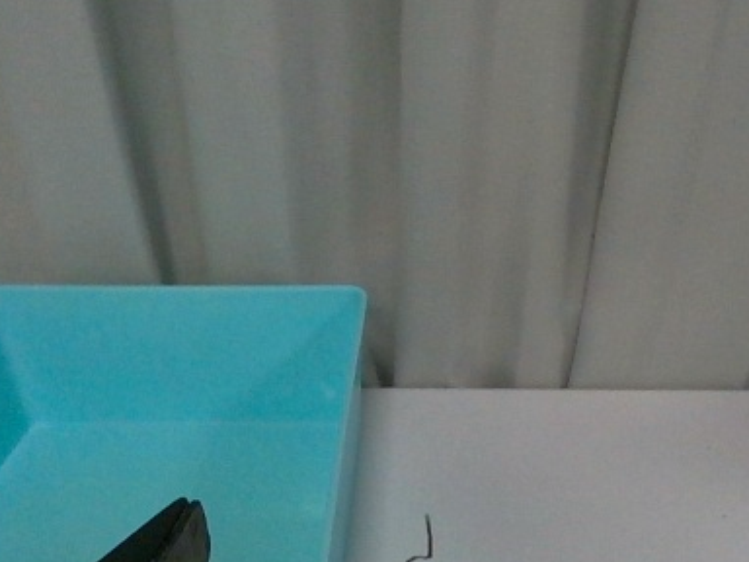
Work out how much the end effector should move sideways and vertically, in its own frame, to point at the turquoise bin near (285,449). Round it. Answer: You'd move 11 centimetres left and 24 centimetres down.
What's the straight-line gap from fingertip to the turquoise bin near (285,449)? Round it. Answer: 41 centimetres from the fingertips.
